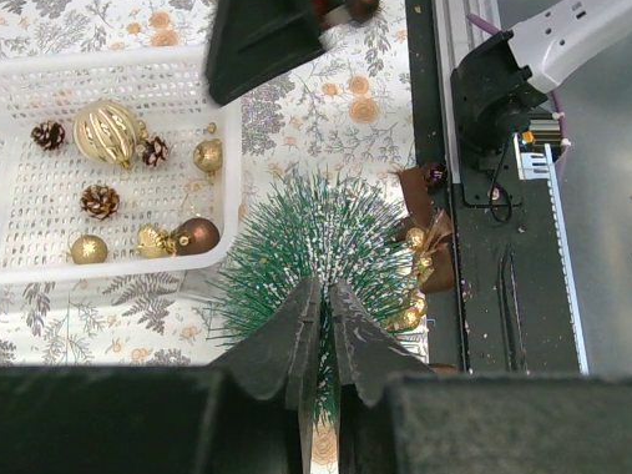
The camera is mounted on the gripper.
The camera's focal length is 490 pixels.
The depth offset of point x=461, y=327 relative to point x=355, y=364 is 465 millimetres.
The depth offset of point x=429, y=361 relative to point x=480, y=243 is -485 millimetres.
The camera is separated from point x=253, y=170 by 616 millimetres.
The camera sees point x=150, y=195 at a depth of 610 millimetres.
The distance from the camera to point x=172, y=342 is 550 millimetres.
